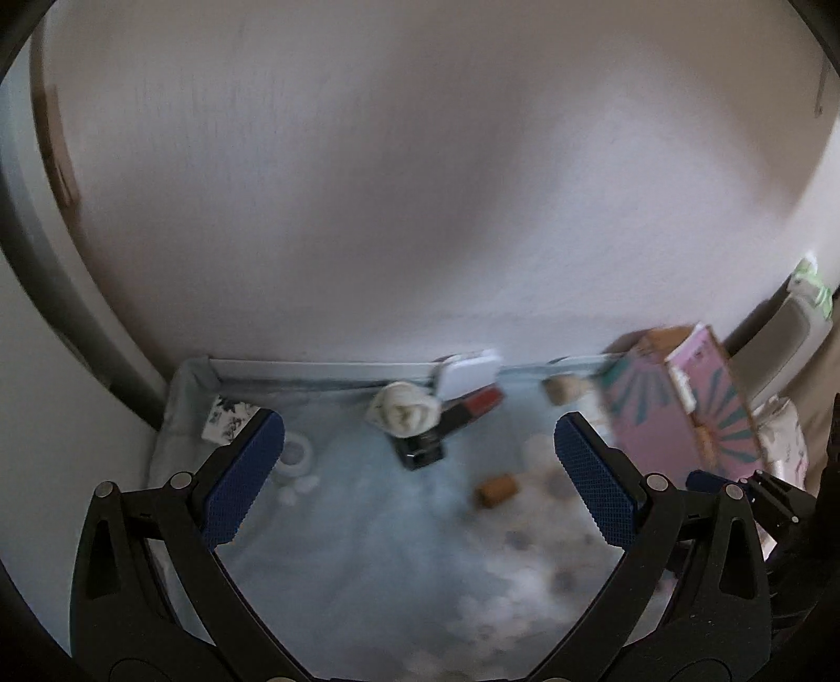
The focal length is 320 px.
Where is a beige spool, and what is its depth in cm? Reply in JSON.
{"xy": [562, 390], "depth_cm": 34.4}
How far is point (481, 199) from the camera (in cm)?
17.0
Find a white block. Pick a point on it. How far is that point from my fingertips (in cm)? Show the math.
Where the fingertips would meet: at (417, 423), depth ~ 13.1 cm
White block: at (468, 374), depth ~ 31.0 cm
Ahead = object depth - fingertip depth = 31.0 - 13.1 = 17.9 cm
Right of the fingertips ~ 4.9 cm
Down from the fingertips ~ -0.1 cm
Total distance = sqrt(ahead**2 + right**2 + down**2) = sqrt(17.9**2 + 4.9**2 + (-0.1)**2) = 18.6 cm
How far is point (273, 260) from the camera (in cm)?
18.2
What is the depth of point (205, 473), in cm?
6.7
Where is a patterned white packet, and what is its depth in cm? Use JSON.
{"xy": [226, 415], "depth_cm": 26.7}
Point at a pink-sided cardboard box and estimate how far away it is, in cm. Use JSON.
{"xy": [678, 399], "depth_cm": 26.2}
